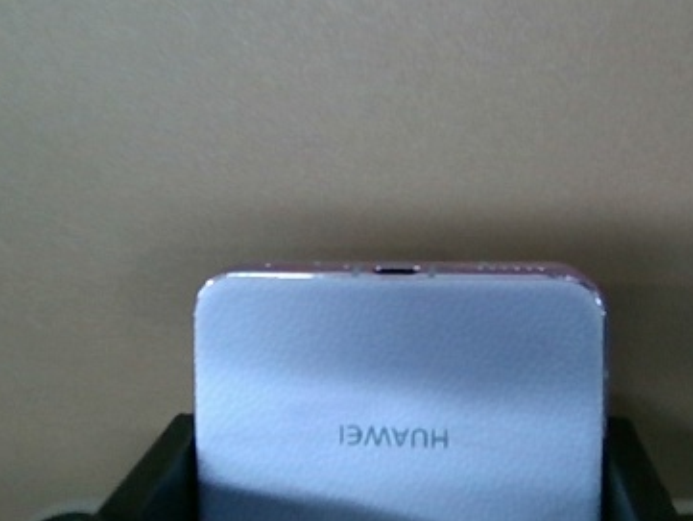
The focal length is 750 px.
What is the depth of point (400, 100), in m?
0.171
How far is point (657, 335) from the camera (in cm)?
17.5
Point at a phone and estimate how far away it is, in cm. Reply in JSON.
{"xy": [402, 416], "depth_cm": 13.2}
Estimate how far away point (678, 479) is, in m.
0.178
